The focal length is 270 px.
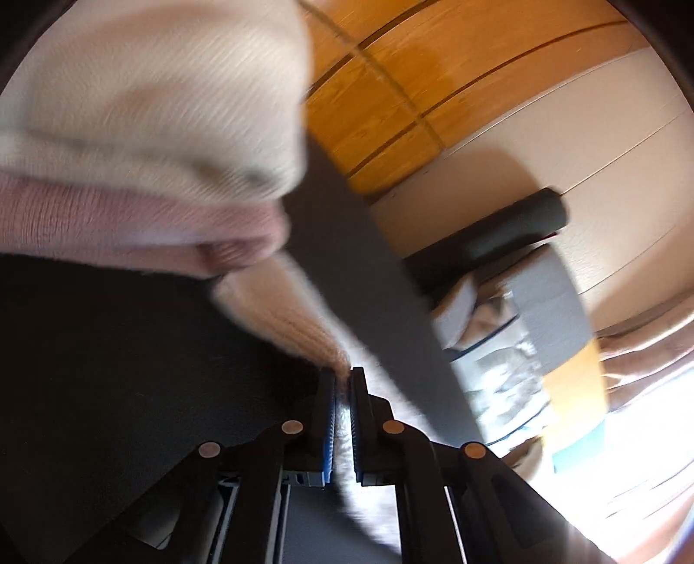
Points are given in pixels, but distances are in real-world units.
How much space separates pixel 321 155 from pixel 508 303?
0.662m

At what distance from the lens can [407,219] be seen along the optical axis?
1120 mm

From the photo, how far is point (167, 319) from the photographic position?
0.120 metres

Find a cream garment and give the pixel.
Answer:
(152, 100)

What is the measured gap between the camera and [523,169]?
0.797 meters

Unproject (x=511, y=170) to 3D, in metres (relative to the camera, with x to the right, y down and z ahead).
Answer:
(0.697, -0.539, 0.828)

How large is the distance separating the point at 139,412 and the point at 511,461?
3.487 ft

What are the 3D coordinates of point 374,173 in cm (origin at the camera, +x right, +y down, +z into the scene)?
(12.5, -47.7, 89.7)

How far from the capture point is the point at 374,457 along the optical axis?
69 mm

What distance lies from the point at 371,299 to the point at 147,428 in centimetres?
23.7

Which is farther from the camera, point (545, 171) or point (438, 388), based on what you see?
point (545, 171)

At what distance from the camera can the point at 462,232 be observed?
0.849 meters

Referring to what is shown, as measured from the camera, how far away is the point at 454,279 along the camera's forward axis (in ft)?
2.783

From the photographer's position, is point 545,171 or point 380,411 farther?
point 545,171

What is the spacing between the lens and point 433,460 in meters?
0.060

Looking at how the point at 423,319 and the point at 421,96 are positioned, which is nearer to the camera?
the point at 423,319

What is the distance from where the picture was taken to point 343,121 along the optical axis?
1.761 ft

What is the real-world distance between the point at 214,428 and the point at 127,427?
0.046m
